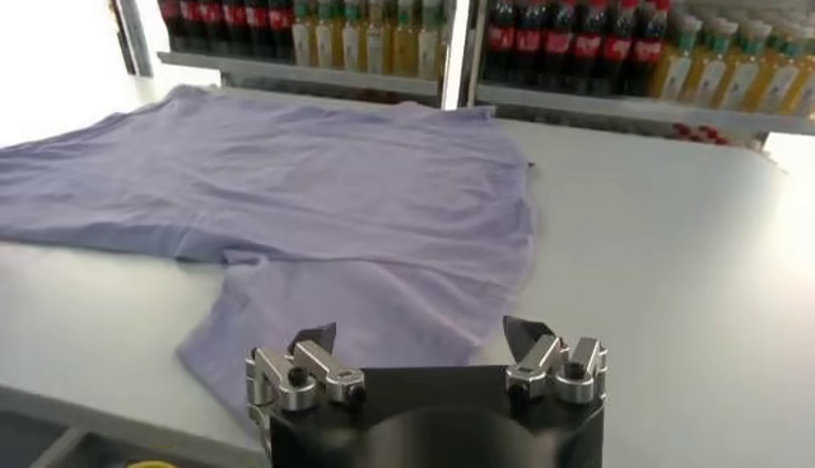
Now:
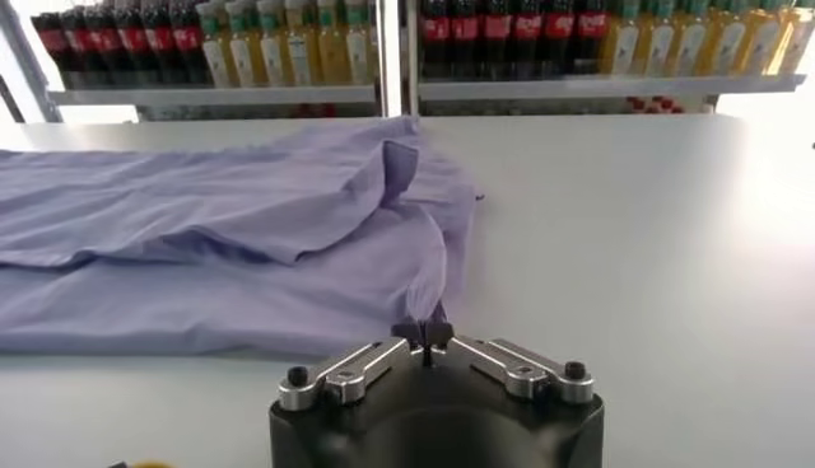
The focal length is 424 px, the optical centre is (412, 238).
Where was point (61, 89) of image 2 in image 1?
[167, 50]
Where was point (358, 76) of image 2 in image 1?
[423, 72]
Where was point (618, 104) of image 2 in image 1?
[664, 129]
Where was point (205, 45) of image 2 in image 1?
[294, 26]
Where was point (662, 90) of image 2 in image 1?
[711, 121]
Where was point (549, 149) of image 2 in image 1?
[579, 157]
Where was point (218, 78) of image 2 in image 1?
[300, 57]
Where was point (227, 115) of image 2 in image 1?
[300, 90]
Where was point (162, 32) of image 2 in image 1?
[259, 11]
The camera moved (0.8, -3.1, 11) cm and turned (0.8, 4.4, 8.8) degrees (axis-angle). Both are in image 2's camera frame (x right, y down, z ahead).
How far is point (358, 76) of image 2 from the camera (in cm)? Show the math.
Match in image 1: (423, 72)
Lens distortion: small
Without the rotation = (423, 72) rotated by (-0.8, -4.4, -8.8) degrees = (366, 81)
Parallax in x = 366 − 358 = 8 px, too small to triangulate
Estimated depth ≈ 103.9 cm
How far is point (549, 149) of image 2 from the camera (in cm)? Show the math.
Match in image 1: (579, 157)
Lens distortion: small
Without the rotation = (579, 157) rotated by (-0.8, -4.4, -8.8) degrees = (529, 144)
Parallax in x = 529 − 549 = -20 px
Pixels from centre = 529 − 412 = 117 px
Depth = (focal length × move right − pixels from centre × move ahead) / parallax = (424 × 0.8 − 117 × 11) / (-20) = (339.2 − 1287) / (-20) = -947.8 / (-20) = 47.4 cm
